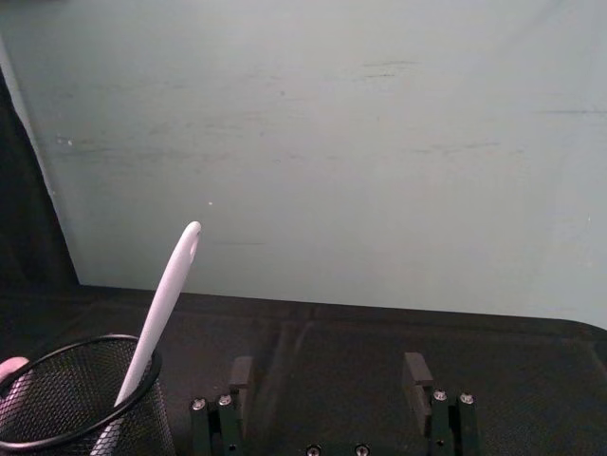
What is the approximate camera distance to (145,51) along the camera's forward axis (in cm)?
71.6

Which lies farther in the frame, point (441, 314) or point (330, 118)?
point (330, 118)

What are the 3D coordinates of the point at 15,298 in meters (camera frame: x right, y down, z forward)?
(-0.404, 0.099, 0.520)

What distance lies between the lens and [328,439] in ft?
0.973

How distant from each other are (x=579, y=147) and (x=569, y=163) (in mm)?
29

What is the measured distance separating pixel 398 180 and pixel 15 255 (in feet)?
2.870

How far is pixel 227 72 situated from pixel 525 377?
0.654 metres

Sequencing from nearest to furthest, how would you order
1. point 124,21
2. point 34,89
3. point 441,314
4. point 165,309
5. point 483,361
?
point 165,309 → point 483,361 → point 441,314 → point 124,21 → point 34,89

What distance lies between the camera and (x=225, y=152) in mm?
751

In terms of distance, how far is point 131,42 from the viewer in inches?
28.16

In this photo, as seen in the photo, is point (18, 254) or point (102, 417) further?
point (18, 254)

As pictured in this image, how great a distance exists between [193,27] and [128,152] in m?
0.296

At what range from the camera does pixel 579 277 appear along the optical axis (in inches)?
26.92

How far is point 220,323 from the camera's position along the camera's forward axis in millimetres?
442

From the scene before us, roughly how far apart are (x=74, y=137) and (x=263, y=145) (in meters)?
0.442

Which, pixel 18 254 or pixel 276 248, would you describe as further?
pixel 18 254

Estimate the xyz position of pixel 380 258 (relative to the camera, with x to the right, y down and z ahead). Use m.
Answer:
(0.158, 0.061, 0.757)

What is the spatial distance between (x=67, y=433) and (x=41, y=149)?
883mm

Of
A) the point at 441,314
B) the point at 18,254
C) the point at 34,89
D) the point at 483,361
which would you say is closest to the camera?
the point at 483,361

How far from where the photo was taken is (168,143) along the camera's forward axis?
0.772 meters

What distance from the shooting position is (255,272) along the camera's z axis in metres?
0.834

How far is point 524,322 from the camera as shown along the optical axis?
394 mm

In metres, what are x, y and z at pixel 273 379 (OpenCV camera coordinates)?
(-0.028, 0.144, 0.357)
